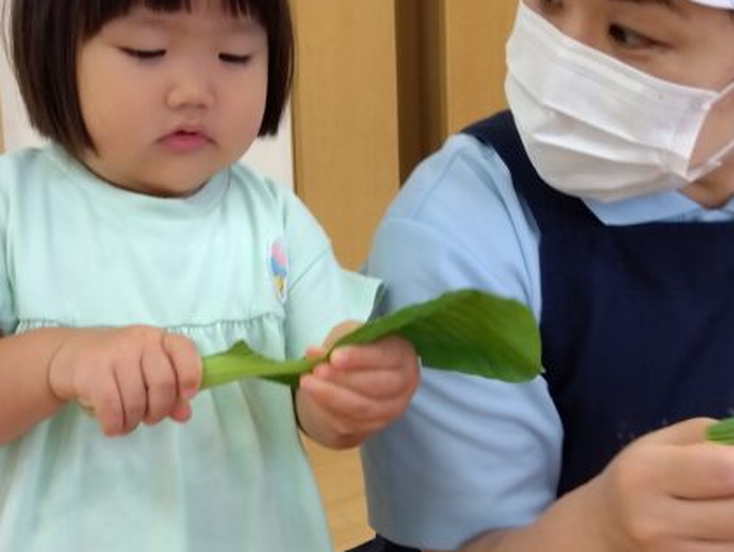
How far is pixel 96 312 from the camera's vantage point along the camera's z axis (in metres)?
0.81

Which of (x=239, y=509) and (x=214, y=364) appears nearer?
(x=214, y=364)

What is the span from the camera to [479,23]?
354cm

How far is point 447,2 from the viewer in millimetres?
3441

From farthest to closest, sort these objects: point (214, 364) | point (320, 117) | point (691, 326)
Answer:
point (320, 117) → point (691, 326) → point (214, 364)

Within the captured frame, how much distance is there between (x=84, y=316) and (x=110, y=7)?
0.71 feet

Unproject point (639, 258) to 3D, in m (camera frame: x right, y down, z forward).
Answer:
(0.19, -0.01, 0.82)

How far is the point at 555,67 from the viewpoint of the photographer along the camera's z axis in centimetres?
83

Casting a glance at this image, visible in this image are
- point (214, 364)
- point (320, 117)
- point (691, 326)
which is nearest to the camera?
point (214, 364)

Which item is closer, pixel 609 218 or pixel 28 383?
pixel 28 383

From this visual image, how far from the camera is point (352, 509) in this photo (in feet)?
7.79

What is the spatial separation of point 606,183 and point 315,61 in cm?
238

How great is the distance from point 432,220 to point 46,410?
0.97ft

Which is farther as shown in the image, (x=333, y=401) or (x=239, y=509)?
(x=239, y=509)

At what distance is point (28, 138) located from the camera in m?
2.68

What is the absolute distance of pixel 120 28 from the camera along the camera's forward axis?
0.79 metres

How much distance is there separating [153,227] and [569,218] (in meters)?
0.30

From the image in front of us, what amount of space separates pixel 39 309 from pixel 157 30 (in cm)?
21

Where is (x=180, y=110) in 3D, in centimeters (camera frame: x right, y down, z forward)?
(-13, -12, 80)

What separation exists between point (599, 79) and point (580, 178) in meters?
0.07

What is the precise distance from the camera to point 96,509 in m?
0.79

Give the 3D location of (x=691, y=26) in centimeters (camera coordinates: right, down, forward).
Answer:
(22, -17, 79)

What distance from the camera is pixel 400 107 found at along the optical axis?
3631mm
